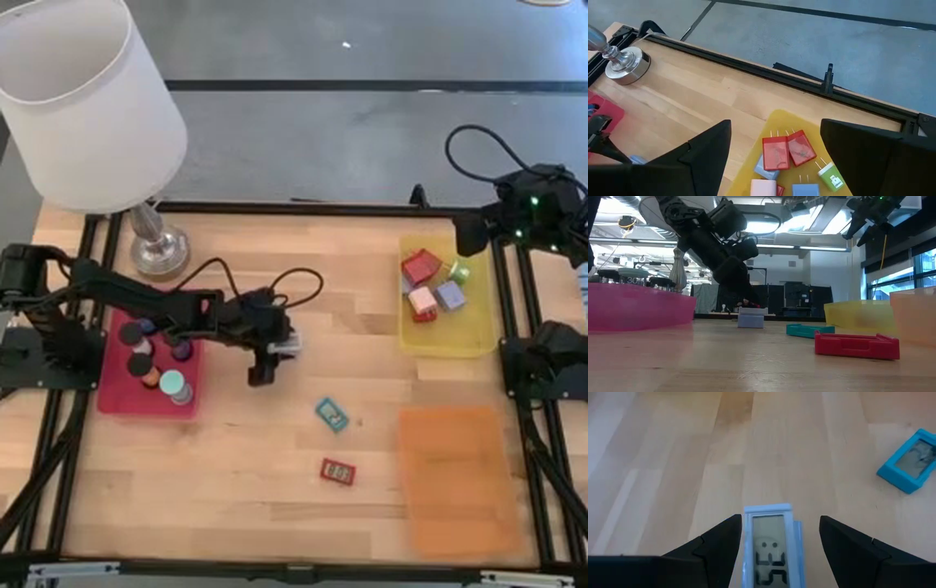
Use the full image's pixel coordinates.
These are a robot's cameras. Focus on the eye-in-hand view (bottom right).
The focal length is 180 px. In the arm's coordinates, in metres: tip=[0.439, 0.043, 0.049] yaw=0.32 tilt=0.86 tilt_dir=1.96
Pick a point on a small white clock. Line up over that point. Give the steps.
Small white clock: pixel (771, 547)
Where the gripper would land: (780, 528)
Error right in the picture ≈ -0.006 m
Error up in the picture ≈ -0.012 m
Picture right, in the arm's axes = (cos(yaw), sin(yaw)) = (cos(0.32), sin(0.32)) = (0.949, 0.315)
Picture up, in the arm's axes = (-sin(yaw), cos(yaw)) = (-0.315, 0.949)
Move = error right × picture right + error up × picture up = -0.006 × (0.949, 0.315) + (-0.012) × (-0.315, 0.949) = (-0.002, -0.013) m
New position = tip + move = (0.439, 0.043) + (-0.002, -0.013) = (0.437, 0.030) m
Distance to move = √((-0.002)² + (-0.013)²) = 0.013 m
Lined up to begin with (within 0.02 m)? 0.013 < 0.02, so yes
